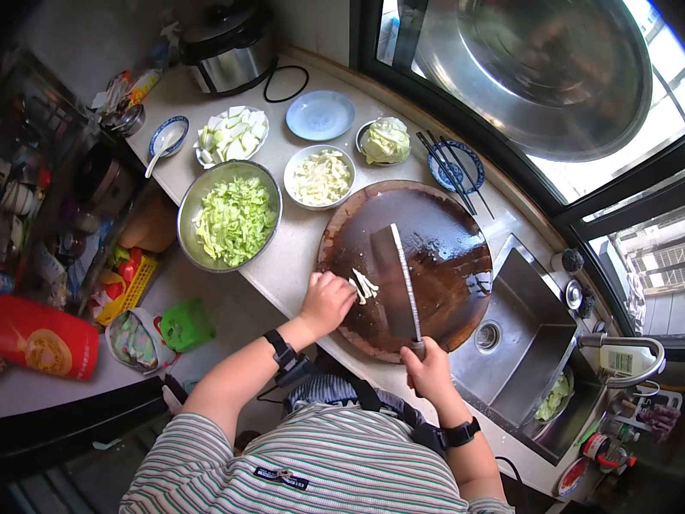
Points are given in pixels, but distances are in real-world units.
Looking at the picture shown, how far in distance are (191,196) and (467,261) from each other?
633 millimetres

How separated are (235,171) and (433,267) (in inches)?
19.52

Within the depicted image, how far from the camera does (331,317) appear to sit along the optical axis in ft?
1.405

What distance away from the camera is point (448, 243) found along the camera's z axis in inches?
20.82

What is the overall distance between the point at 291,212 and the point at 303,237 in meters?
0.070

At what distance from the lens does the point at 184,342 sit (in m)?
1.093

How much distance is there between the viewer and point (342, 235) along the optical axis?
0.531 meters

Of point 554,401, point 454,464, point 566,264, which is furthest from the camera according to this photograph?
point 554,401

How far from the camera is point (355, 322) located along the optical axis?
0.502 m

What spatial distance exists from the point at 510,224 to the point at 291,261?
561 millimetres

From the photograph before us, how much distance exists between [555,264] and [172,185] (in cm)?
108.0

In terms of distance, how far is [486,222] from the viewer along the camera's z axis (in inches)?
22.95

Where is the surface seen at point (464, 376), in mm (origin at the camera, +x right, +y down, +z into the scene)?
(370, 358, 676)

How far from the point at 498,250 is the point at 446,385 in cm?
39.6

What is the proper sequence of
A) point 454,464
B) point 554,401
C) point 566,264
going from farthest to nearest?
point 554,401, point 566,264, point 454,464

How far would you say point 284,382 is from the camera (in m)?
0.406

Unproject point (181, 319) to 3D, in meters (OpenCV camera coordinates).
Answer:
(-0.812, 0.307, 1.120)

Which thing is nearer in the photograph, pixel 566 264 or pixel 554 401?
pixel 566 264

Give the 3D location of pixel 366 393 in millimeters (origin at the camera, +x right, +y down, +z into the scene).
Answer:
(43, 242, 421)

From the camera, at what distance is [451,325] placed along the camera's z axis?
1.647 feet

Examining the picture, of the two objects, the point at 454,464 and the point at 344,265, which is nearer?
the point at 454,464

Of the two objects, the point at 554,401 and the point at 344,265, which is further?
the point at 554,401

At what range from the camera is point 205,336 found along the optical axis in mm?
1249
